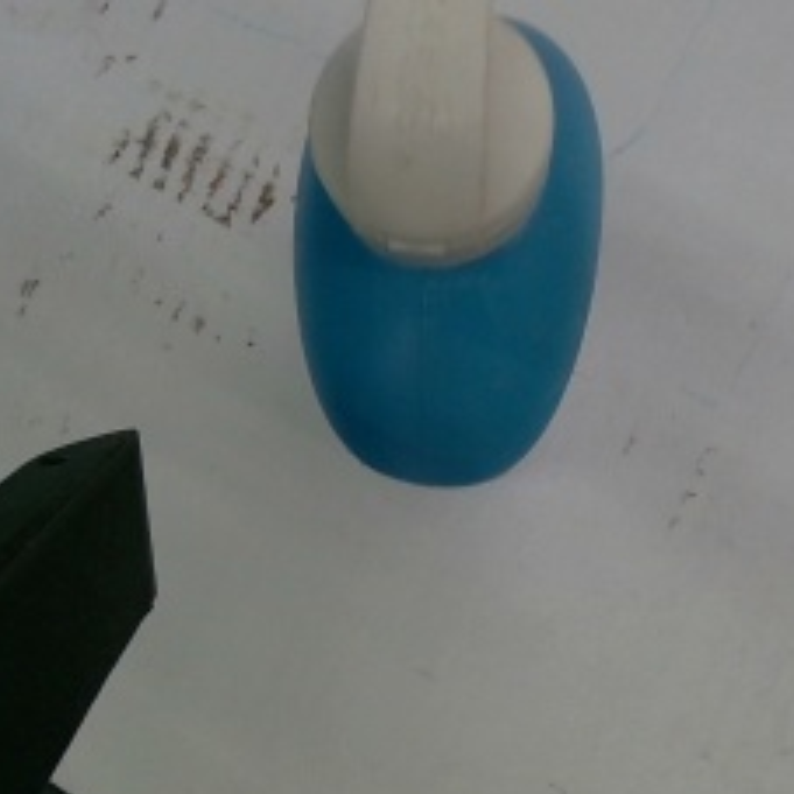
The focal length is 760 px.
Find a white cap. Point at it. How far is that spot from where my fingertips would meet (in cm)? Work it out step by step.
Where the fingertips would meet: pixel (478, 477), depth ≈ 11.2 cm
White cap: pixel (438, 120), depth ≈ 9.5 cm
Ahead = object depth - fingertip depth = 9.5 - 11.2 = -1.7 cm
Right of the fingertips ≈ -0.6 cm
Down from the fingertips ≈ -4.6 cm
Straight-line distance = √(ahead² + right² + down²) = √((-1.7)² + (-0.6)² + (-4.6)²) = 4.9 cm
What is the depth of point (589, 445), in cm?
27.9
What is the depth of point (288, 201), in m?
0.299
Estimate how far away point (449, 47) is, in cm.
9.5
